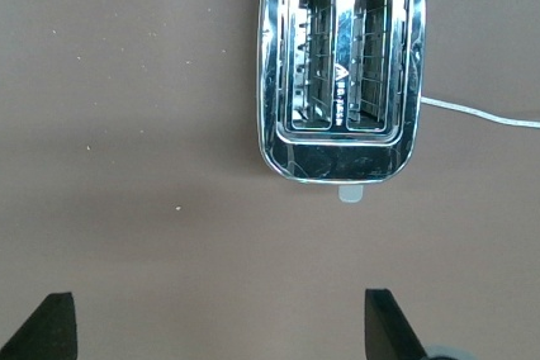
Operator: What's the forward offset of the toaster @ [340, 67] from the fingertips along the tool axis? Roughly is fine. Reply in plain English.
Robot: The toaster @ [340, 67] is 313 millimeters ahead.
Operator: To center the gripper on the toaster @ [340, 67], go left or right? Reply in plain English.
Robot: Right, that's it.
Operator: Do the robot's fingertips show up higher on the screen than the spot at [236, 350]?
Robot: Yes.
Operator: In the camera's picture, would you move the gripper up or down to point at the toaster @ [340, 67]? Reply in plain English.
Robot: Up in the wrist-cam view.
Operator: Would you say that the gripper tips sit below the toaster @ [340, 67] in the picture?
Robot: Yes.
